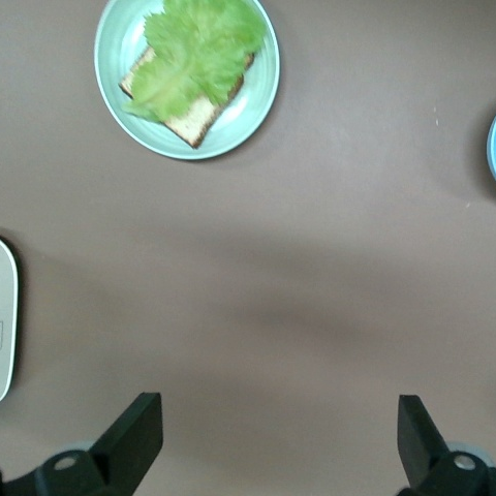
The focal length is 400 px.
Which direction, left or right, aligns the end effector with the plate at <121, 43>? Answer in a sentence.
The plate at <121, 43> is positioned to the gripper's left.
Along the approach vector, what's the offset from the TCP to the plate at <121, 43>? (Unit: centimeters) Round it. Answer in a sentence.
Along the tool axis, the plate at <121, 43> sits beyond the tool tip by 29 centimetres.
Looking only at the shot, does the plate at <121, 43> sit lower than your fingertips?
No.
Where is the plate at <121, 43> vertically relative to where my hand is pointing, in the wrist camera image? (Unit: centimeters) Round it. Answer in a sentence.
Aligning the fingers with the plate at <121, 43>, as seen in the wrist camera, takes a vertical move of 26 centimetres up.
